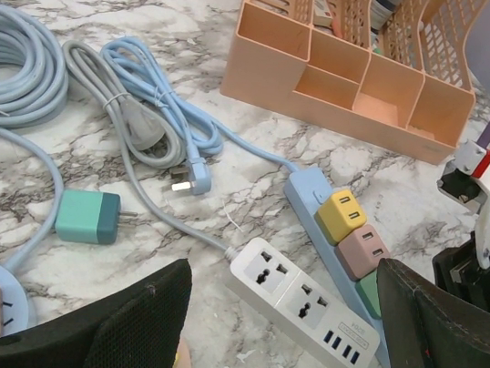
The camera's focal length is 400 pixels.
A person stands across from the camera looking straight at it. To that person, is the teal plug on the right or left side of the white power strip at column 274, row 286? Right
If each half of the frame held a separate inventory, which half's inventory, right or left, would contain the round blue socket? Left
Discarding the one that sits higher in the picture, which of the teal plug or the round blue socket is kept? The round blue socket
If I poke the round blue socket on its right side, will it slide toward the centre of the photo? No
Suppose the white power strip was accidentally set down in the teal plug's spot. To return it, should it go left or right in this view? Right
